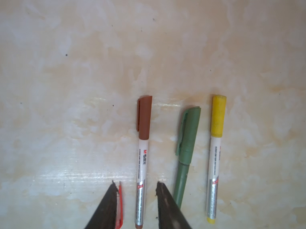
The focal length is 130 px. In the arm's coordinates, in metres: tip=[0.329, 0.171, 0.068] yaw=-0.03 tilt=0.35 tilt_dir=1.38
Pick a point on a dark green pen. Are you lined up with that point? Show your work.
Dark green pen: pixel (185, 158)
Spot straight below the gripper: (132, 155)
Offset right in the picture ≈ 0.055 m
Offset up in the picture ≈ 0.001 m
Picture right, in the arm's axes = (cos(yaw), sin(yaw)) = (cos(-0.03), sin(-0.03)) = (1.000, -0.030)
Picture up, in the arm's axes = (-sin(yaw), cos(yaw)) = (0.030, 1.000)
Move = offset right * picture right + offset up * picture up = 0.055 * (1.000, -0.030) + 0.001 * (0.030, 1.000) = (0.055, -0.001) m
New position = tip + move = (0.329, 0.171) + (0.055, -0.001) = (0.384, 0.170) m
Length of the move = sqrt(0.055^2 + (-0.001)^2) = 0.055 m
Lined up (within 0.02 m)? 0.055 >= 0.02, so no
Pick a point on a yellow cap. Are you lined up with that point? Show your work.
Yellow cap: pixel (218, 116)
Spot straight below the gripper: (132, 155)
Offset right in the picture ≈ 0.090 m
Offset up in the picture ≈ 0.042 m
Picture right, in the arm's axes = (cos(yaw), sin(yaw)) = (cos(-0.03), sin(-0.03)) = (1.000, -0.030)
Picture up, in the arm's axes = (-sin(yaw), cos(yaw)) = (0.030, 1.000)
Move = offset right * picture right + offset up * picture up = 0.090 * (1.000, -0.030) + 0.042 * (0.030, 1.000) = (0.091, 0.039) m
New position = tip + move = (0.329, 0.171) + (0.091, 0.039) = (0.420, 0.210) m
Length of the move = sqrt(0.091^2 + 0.039^2) = 0.099 m
Lined up (within 0.02 m)? 0.099 >= 0.02, so no
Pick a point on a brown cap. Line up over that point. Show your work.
Brown cap: pixel (145, 120)
Spot straight below the gripper: (132, 155)
Offset right in the picture ≈ 0.012 m
Offset up in the picture ≈ 0.039 m
Picture right, in the arm's axes = (cos(yaw), sin(yaw)) = (cos(-0.03), sin(-0.03)) = (1.000, -0.030)
Picture up, in the arm's axes = (-sin(yaw), cos(yaw)) = (0.030, 1.000)
Move = offset right * picture right + offset up * picture up = 0.012 * (1.000, -0.030) + 0.039 * (0.030, 1.000) = (0.013, 0.039) m
New position = tip + move = (0.329, 0.171) + (0.013, 0.039) = (0.342, 0.210) m
Length of the move = sqrt(0.013^2 + 0.039^2) = 0.041 m
Already lined up (within 0.02 m)? 0.041 >= 0.02, so no
